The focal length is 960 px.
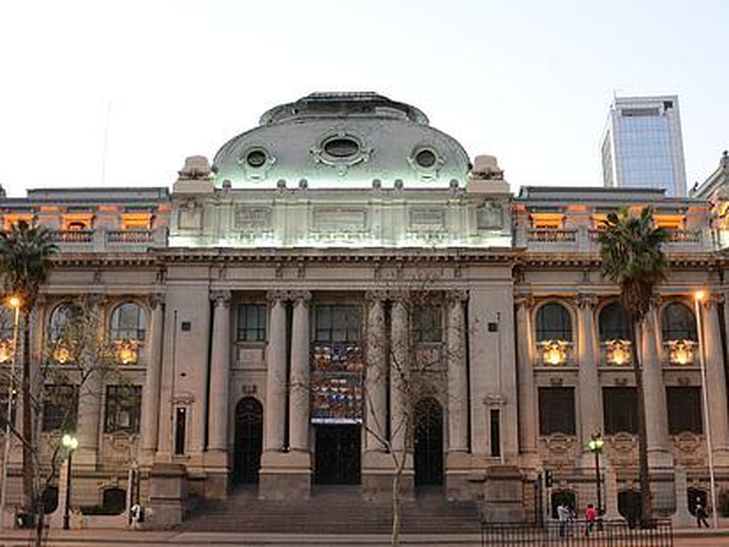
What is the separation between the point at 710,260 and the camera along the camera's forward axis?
55944mm

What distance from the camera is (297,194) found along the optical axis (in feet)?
185

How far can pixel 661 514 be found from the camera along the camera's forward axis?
5131 centimetres

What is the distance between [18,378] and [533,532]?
27559 mm

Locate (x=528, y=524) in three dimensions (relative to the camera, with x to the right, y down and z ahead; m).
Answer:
(6.55, 10.03, 38.51)

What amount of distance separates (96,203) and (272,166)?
11.8 metres

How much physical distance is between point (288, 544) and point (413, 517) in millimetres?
10938

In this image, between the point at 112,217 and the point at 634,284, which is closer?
the point at 634,284

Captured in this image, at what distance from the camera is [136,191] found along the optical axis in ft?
204

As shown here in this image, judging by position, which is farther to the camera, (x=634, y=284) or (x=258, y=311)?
(x=258, y=311)

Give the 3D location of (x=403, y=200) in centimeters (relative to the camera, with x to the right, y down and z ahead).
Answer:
(227, -428, 5635)

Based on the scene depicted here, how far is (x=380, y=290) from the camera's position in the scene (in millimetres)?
54364

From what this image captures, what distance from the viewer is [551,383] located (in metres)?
55.1

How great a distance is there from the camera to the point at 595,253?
184ft

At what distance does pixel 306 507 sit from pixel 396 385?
7.73 m

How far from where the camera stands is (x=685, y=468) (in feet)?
174

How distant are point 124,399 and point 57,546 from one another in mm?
19121

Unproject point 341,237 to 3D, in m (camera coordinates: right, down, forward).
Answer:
(-1.33, -2.10, 55.74)

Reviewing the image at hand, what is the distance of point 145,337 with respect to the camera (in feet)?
184

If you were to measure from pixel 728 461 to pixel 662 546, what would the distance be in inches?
876
